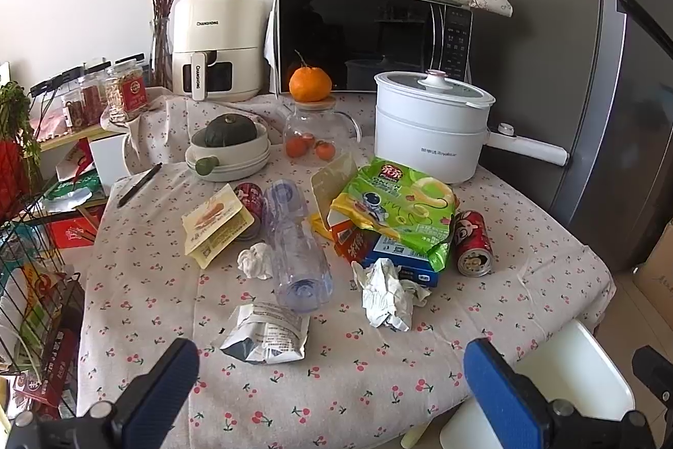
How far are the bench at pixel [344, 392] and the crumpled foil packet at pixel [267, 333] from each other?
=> 9 cm
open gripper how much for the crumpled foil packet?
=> 7 cm
